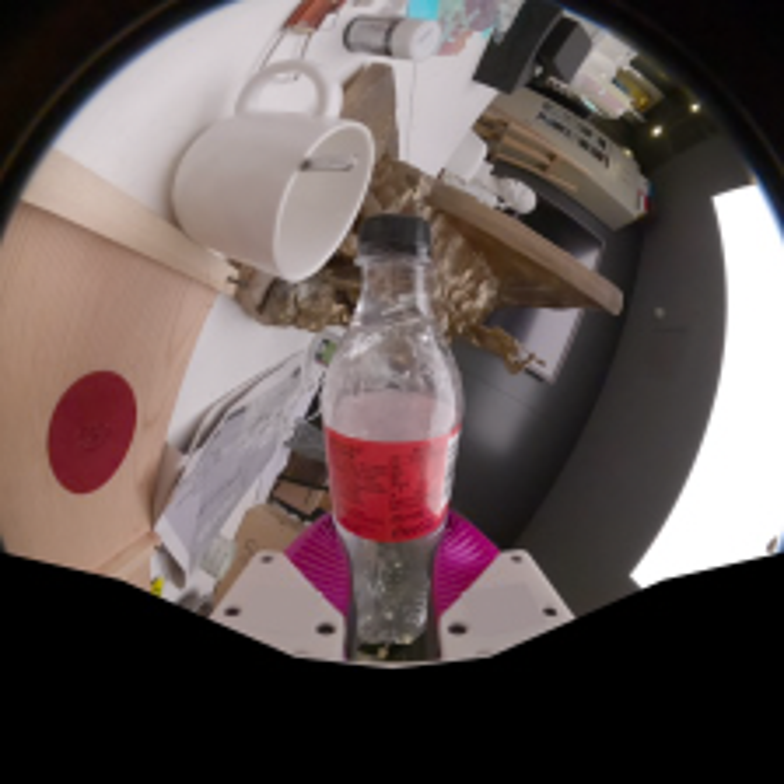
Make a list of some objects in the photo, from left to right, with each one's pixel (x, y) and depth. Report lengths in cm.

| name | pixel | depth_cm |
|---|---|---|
| white printed paper | [236, 456] | 39.4 |
| cardboard box | [267, 526] | 63.6 |
| white mug | [274, 194] | 8.7 |
| crumpled brown paper | [467, 288] | 38.9 |

